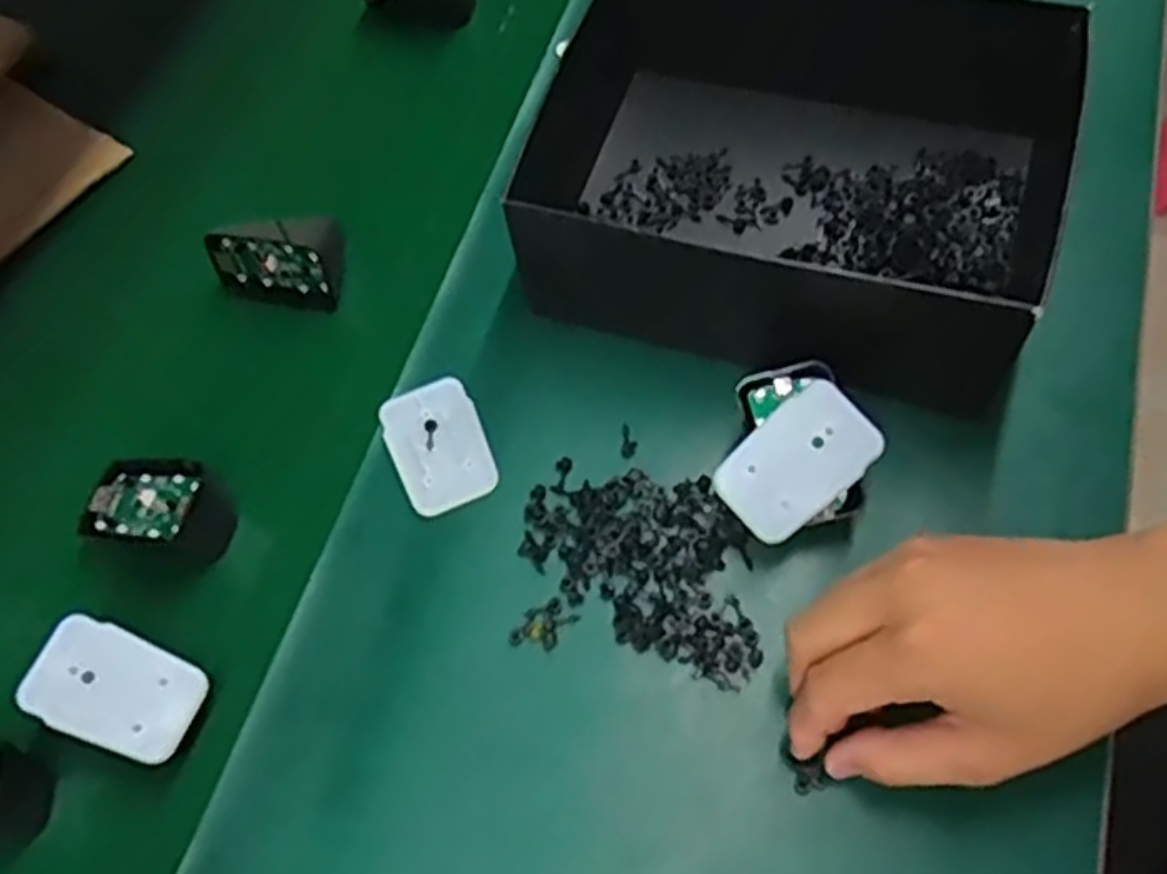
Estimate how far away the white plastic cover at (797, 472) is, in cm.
42.4
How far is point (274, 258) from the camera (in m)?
0.52
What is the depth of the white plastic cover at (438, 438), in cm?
47.5
